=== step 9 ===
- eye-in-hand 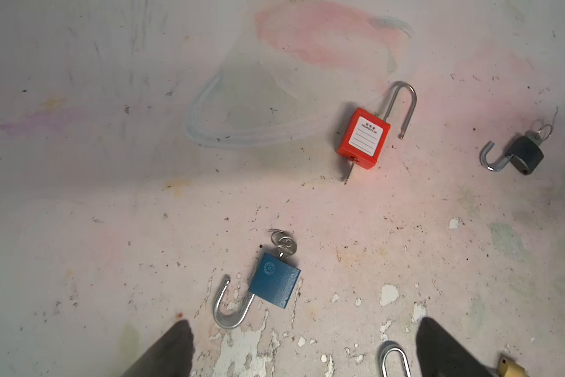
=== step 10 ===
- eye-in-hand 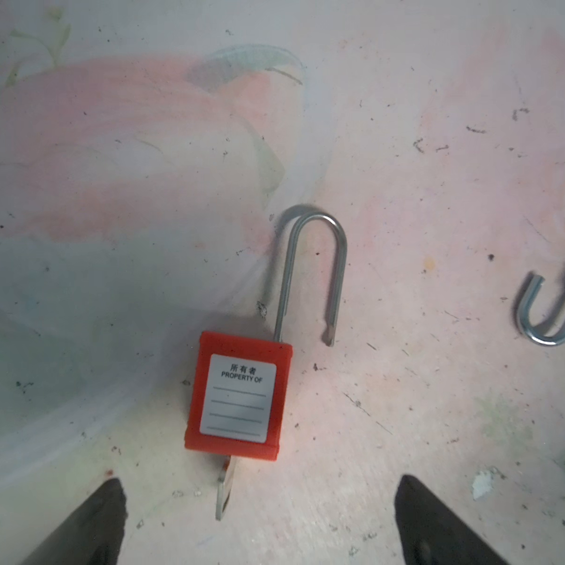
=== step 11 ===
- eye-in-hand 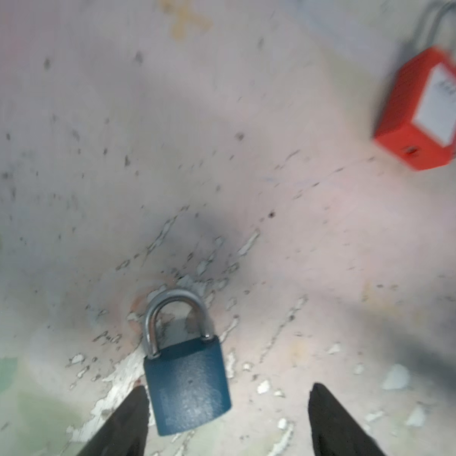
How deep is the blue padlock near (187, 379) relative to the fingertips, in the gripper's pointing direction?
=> Roughly 0.021 meters.
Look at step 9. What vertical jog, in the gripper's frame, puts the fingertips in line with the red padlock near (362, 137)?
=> Up 0.006 meters.
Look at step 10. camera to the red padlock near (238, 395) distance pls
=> Roughly 0.130 meters.
